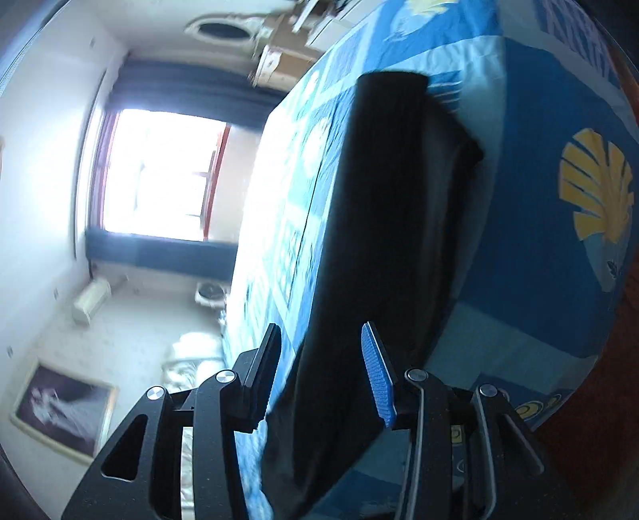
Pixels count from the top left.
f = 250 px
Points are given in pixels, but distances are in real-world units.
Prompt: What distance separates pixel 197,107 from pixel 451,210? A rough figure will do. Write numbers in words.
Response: three hundred twenty-two centimetres

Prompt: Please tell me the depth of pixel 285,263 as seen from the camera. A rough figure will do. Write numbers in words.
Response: forty-four centimetres

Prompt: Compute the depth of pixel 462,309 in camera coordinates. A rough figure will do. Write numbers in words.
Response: fourteen centimetres

